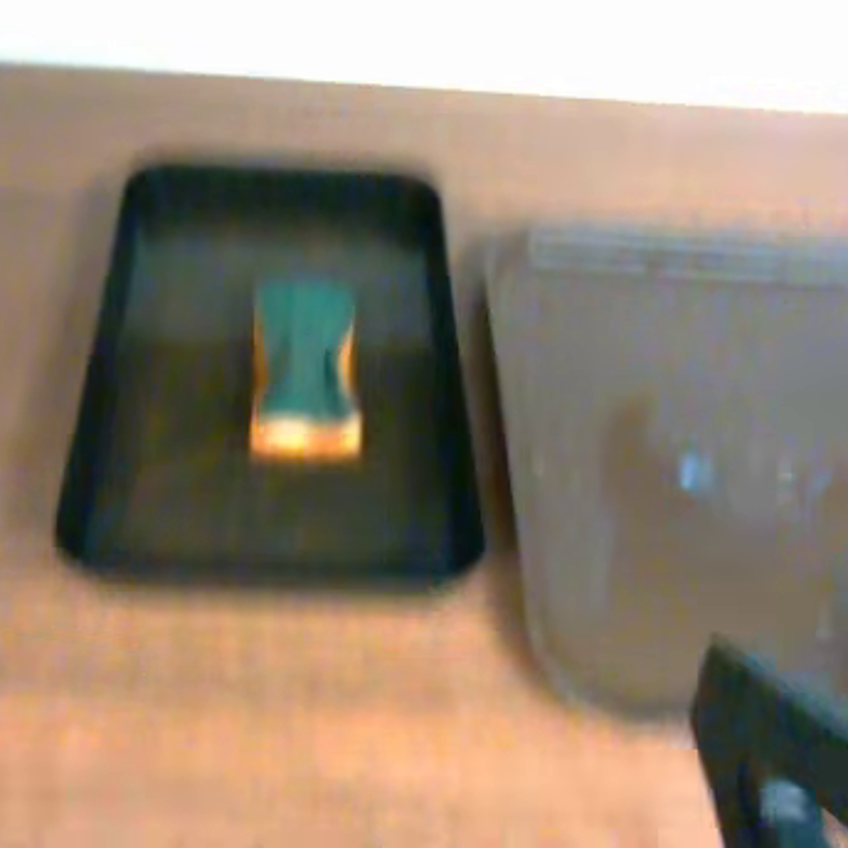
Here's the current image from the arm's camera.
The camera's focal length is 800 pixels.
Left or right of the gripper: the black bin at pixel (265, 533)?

Left, as far as I can tell.

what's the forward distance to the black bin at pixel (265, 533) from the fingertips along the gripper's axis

0.243 m.

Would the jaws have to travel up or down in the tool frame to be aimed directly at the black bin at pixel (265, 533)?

The gripper should go down.

